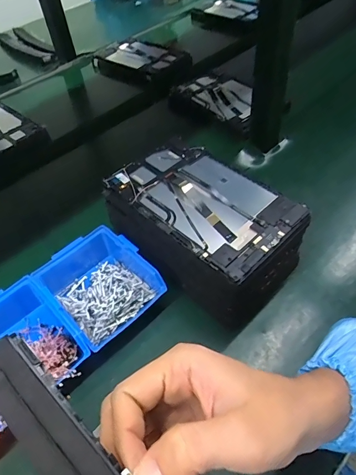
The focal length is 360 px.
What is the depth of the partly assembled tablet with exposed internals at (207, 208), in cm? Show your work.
Opposite edges: (130, 163), (271, 254)
Physical size ≈ 22.1 cm
Size in pixels = √((271 - 130)² + (254 - 163)²) = 168 px
Distance from the camera = focal length × physical size / size in pixels = 360 × 22.1 / 168 = 47.4 cm
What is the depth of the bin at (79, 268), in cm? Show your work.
Opposite edges: (68, 244), (131, 324)
Physical size ≈ 13.9 cm
Size in pixels = √((131 - 68)² + (324 - 244)²) = 102 px
Distance from the camera = focal length × physical size / size in pixels = 360 × 13.9 / 102 = 49.1 cm
